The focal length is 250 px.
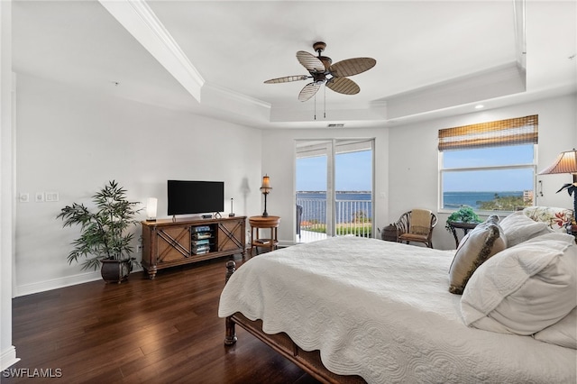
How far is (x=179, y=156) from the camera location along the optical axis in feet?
13.7

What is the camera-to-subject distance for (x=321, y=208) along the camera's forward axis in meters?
5.42

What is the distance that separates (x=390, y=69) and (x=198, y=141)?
325 centimetres

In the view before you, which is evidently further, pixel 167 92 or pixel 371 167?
pixel 371 167

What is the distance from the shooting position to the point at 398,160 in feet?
16.1

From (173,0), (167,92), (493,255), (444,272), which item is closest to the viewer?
(493,255)

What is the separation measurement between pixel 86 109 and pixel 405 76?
172 inches

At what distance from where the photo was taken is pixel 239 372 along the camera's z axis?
1632mm

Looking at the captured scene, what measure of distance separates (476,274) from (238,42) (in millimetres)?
2898

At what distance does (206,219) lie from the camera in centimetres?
403

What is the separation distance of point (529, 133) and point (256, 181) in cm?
459

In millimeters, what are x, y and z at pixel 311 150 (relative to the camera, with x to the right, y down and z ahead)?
(515, -919, 5535)

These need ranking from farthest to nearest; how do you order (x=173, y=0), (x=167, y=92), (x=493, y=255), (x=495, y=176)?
(x=495, y=176)
(x=167, y=92)
(x=173, y=0)
(x=493, y=255)

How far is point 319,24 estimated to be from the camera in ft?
7.78

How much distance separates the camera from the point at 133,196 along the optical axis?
3.68m

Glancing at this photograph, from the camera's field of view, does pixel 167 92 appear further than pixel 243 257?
No

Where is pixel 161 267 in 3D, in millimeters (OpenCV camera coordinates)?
(-1766, 1050, 3445)

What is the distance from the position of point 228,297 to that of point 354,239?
4.69 feet

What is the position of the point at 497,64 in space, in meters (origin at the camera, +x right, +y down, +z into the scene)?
(2.63, -1.61, 3.11)

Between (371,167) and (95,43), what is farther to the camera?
(371,167)

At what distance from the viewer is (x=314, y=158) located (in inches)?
215

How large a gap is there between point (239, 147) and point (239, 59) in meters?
2.15

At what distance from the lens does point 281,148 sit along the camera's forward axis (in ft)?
17.4
